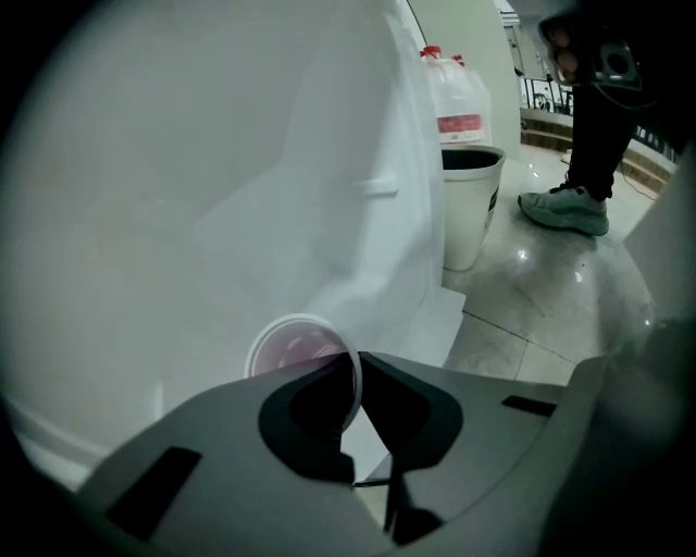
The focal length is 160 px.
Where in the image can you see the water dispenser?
(197, 197)

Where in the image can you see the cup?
(296, 347)

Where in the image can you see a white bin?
[470, 208]

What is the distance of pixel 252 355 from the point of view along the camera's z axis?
11.3 cm
